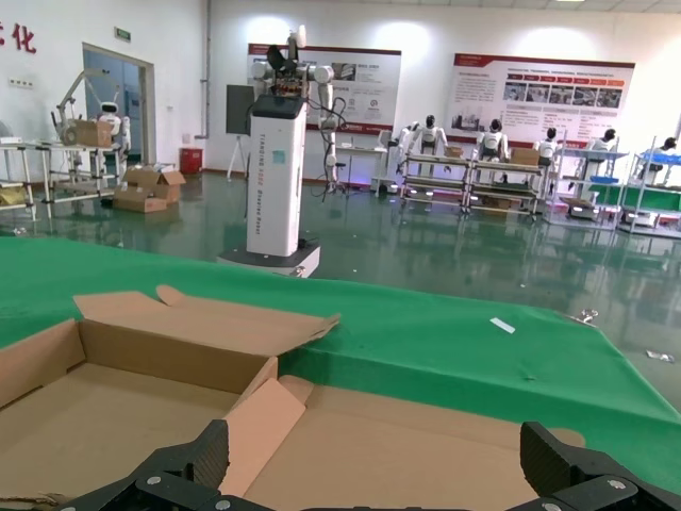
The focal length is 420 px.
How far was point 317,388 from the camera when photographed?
487 mm

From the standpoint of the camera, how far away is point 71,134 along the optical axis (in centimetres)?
464.0

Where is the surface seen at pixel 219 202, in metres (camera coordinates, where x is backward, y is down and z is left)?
(-5.285, -0.701, 1.560)

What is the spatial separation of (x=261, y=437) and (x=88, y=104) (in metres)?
6.321

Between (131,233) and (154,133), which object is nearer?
(131,233)

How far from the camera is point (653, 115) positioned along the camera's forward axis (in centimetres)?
572.6

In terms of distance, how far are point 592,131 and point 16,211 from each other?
23.835ft

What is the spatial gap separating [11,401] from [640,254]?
5398 millimetres

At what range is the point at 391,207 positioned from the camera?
18.987ft

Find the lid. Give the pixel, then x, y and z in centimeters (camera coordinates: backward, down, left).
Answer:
[447,437], at (-41.8, 18.0, -10.5)

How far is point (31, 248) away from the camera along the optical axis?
0.858 m

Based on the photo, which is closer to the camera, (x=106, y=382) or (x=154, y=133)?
(x=106, y=382)

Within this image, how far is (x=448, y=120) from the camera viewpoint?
20.498 feet

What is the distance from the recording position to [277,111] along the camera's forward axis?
95.54 inches

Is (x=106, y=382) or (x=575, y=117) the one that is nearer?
(x=106, y=382)

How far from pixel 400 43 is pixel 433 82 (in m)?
0.747

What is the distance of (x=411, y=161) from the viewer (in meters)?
6.023

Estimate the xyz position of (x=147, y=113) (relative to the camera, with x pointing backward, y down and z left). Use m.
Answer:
(-6.142, -2.148, 2.900)
